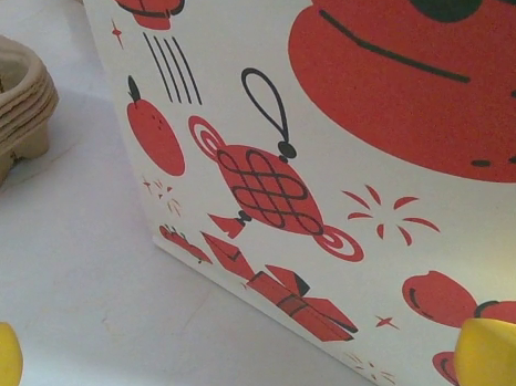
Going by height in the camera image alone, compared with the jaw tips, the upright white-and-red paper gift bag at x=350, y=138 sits higher.
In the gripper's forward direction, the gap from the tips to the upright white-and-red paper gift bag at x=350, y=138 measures 1.4 inches.
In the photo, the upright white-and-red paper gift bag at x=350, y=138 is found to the right of the gripper.
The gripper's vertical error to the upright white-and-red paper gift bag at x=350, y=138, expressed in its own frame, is 1.3 inches up.
